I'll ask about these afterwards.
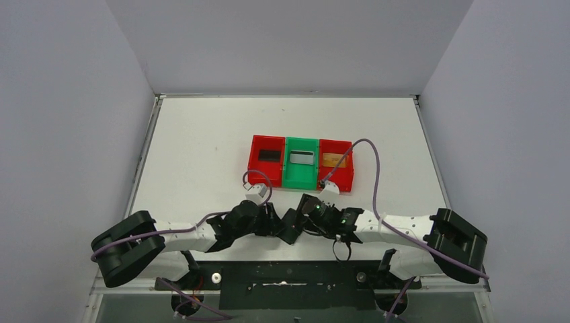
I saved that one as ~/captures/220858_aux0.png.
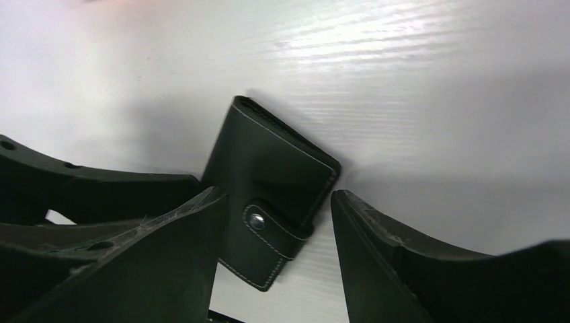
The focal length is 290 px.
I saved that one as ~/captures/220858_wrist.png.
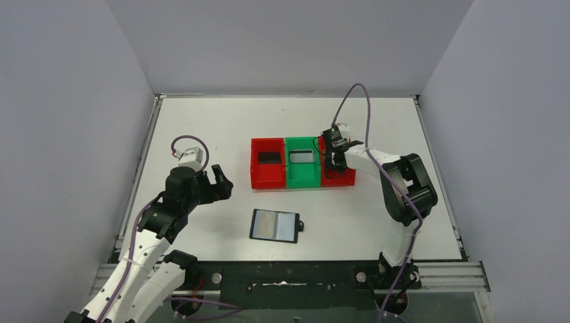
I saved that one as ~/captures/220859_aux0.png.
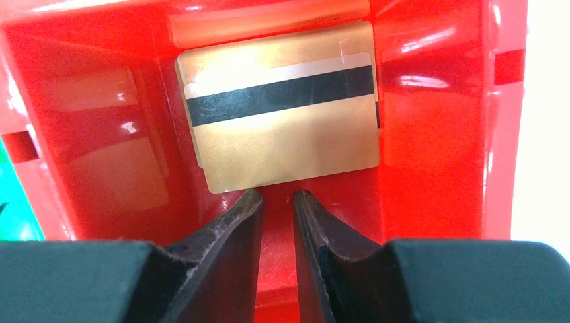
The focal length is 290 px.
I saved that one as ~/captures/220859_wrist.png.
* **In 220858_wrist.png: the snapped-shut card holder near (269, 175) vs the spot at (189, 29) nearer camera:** The snapped-shut card holder near (269, 175).
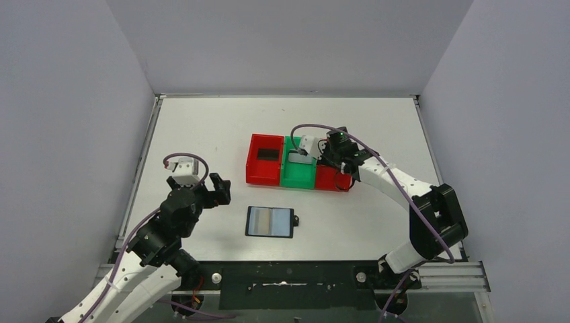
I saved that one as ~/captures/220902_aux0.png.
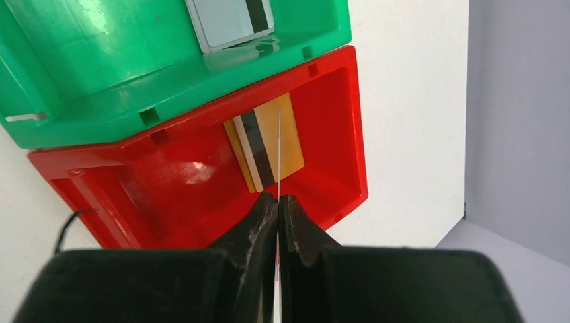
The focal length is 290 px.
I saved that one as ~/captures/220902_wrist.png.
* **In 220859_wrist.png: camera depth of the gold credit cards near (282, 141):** 14 cm.
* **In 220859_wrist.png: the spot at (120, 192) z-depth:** 11 cm.
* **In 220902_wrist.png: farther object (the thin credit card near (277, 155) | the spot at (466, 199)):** The spot at (466, 199).
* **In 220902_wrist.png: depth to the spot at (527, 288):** 46 cm.
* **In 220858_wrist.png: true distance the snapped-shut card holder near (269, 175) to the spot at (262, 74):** 6 cm.
